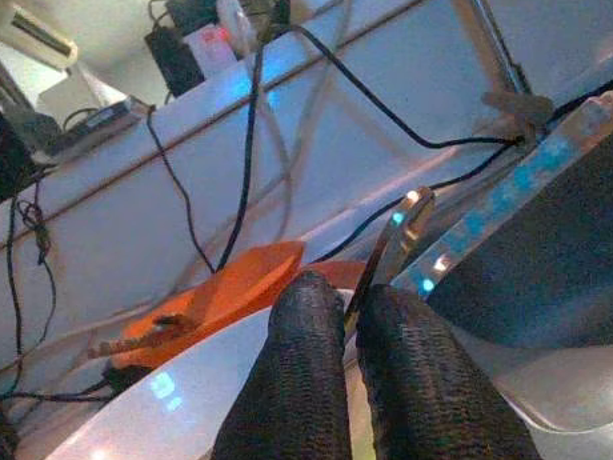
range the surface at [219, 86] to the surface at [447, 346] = 52 cm
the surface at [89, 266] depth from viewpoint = 58 cm
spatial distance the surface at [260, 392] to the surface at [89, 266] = 56 cm
